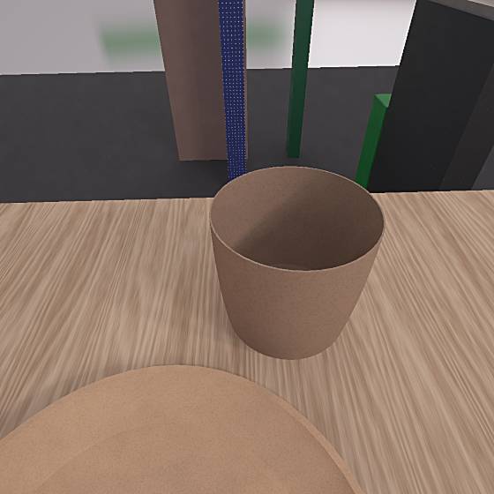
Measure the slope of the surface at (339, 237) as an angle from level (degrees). 87
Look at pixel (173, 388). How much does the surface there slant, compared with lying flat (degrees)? 27
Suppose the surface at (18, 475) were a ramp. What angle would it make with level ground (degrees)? 24
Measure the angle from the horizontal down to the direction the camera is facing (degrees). 43
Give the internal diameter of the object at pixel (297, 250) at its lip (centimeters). 10.9
